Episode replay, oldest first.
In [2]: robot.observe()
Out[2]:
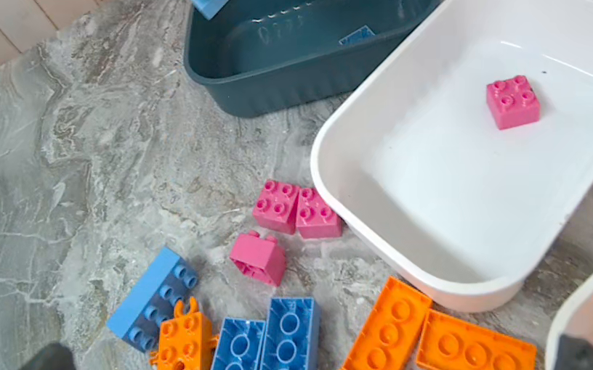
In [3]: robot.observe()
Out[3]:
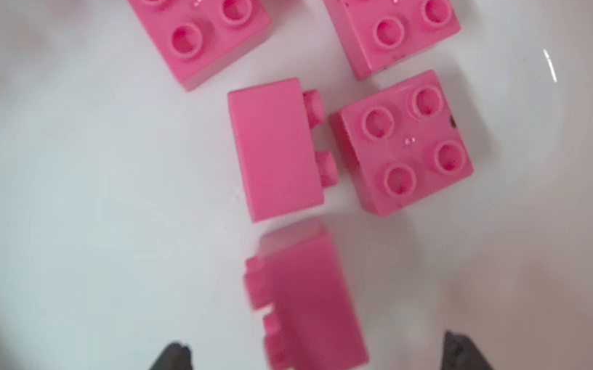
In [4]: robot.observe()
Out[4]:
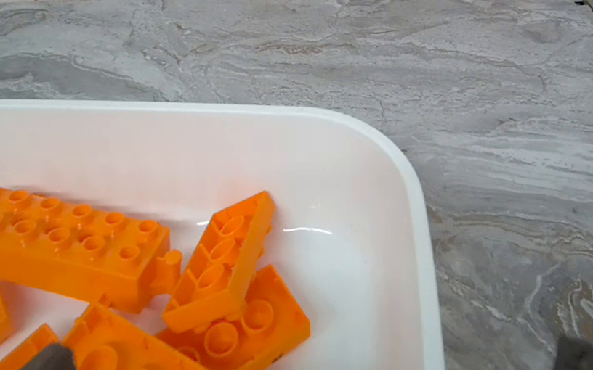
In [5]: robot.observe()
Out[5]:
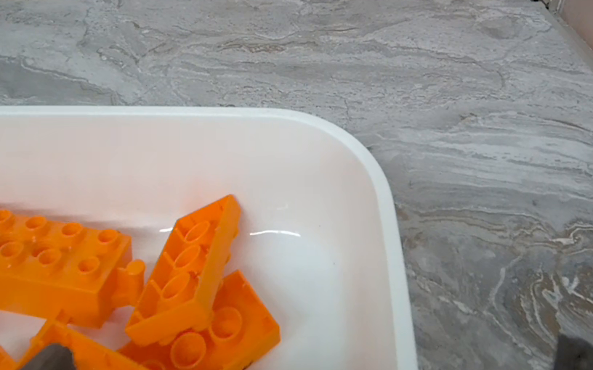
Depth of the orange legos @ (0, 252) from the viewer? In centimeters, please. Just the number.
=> 20.8
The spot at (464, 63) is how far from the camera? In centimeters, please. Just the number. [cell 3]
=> 16.0
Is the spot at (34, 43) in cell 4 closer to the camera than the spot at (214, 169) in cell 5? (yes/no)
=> No.
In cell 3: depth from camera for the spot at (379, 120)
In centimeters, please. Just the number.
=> 13.9
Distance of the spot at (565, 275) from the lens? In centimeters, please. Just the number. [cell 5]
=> 23.1
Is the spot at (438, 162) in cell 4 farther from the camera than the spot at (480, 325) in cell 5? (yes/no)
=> Yes.
